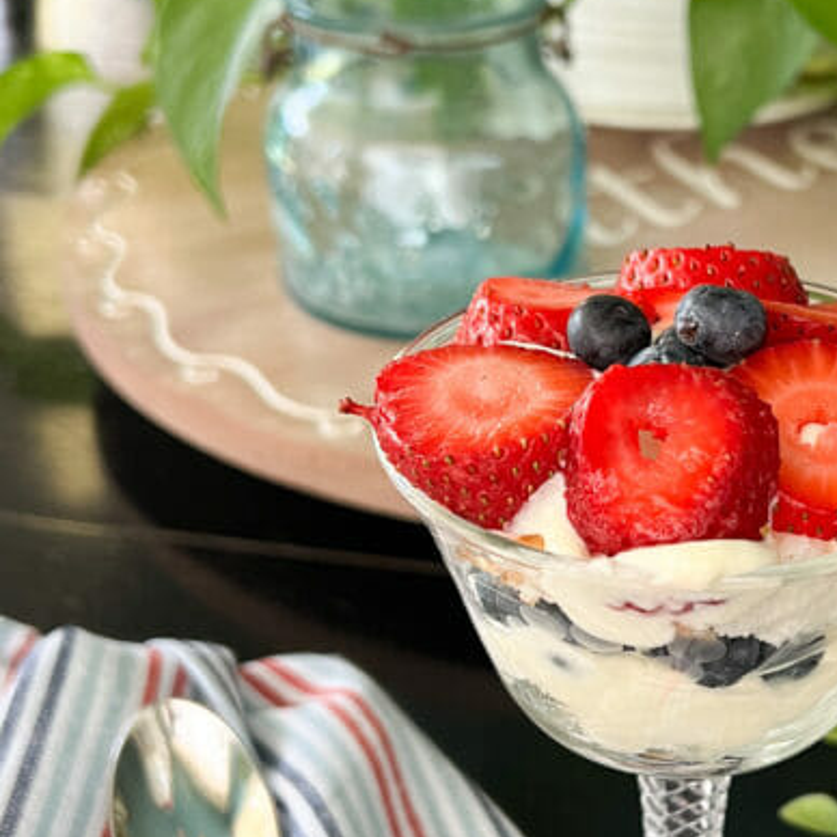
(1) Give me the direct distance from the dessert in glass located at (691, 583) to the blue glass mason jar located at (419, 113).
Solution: 26.6 cm.
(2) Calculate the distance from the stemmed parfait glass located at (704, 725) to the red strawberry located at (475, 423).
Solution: 6.2 cm.
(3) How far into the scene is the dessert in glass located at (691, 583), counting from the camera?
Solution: 38.6 cm.
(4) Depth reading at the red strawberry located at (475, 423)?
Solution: 40.6 cm.
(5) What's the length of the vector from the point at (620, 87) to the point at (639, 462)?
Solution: 34.6 cm.
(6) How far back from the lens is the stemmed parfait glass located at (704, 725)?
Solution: 41.9 cm.
